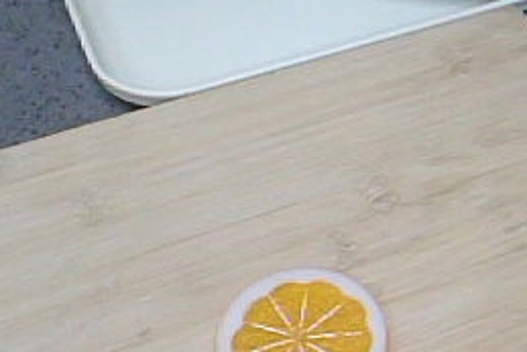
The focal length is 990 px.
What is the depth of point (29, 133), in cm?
41.3
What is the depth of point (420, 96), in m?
0.413
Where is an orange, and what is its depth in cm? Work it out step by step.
Location: (302, 334)
Opposite edges: (216, 342), (385, 342)
Apparent size = 385 - 216 = 169 px
True size ~ 5.6 cm
Depth = focal length * true size / apparent size = 990 * 5.6 / 169 = 32.8 cm
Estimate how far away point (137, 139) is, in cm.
39.2
